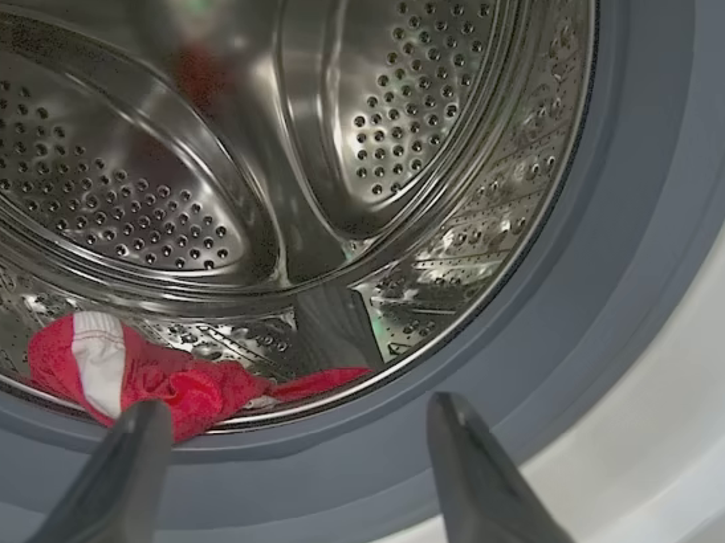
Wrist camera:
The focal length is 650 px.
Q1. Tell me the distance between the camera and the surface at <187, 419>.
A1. about 293 mm

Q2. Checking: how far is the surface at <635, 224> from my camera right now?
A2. about 222 mm

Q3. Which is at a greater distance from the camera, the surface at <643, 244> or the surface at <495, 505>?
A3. the surface at <643, 244>

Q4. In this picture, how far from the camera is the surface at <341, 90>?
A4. about 530 mm

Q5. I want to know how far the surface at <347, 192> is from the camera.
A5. about 576 mm

